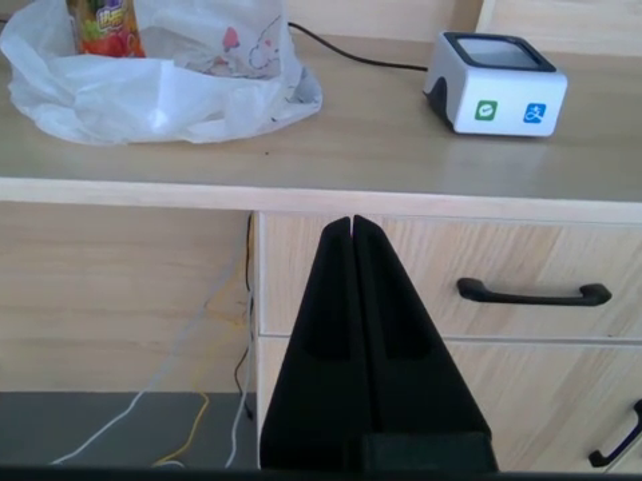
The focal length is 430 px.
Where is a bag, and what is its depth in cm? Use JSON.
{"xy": [221, 87], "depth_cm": 25.3}
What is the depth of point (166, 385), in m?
1.169
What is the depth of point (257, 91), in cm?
26.1
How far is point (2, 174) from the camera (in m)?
0.292
